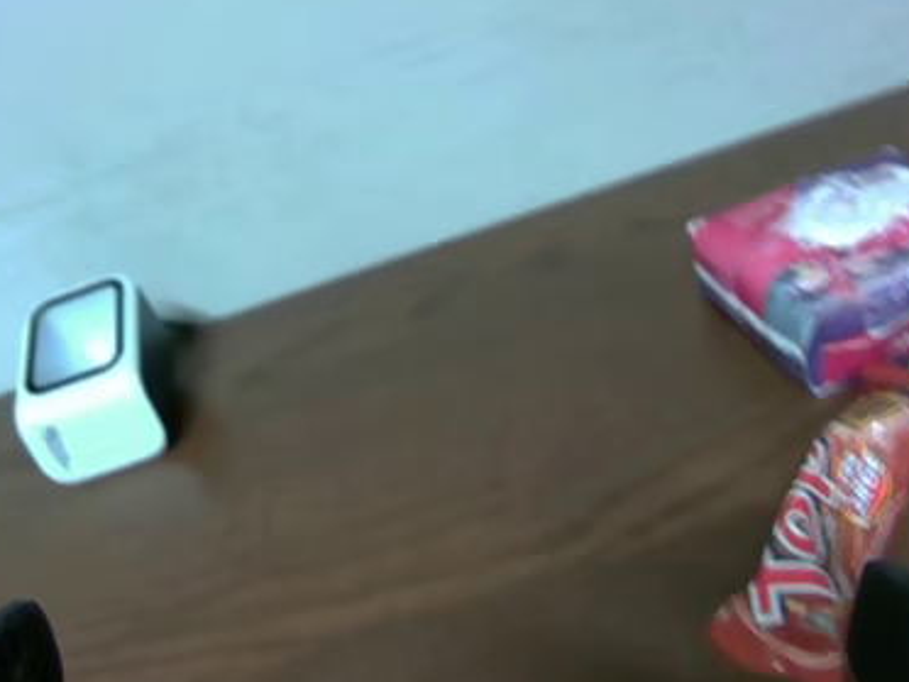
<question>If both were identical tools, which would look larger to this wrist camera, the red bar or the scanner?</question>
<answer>the red bar</answer>
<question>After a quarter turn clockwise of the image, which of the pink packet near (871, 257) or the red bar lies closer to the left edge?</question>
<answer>the red bar</answer>
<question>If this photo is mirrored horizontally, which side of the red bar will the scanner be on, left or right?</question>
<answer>right</answer>
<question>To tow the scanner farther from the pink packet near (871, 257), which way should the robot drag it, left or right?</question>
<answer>left</answer>
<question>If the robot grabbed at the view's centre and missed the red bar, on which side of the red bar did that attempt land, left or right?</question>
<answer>left</answer>
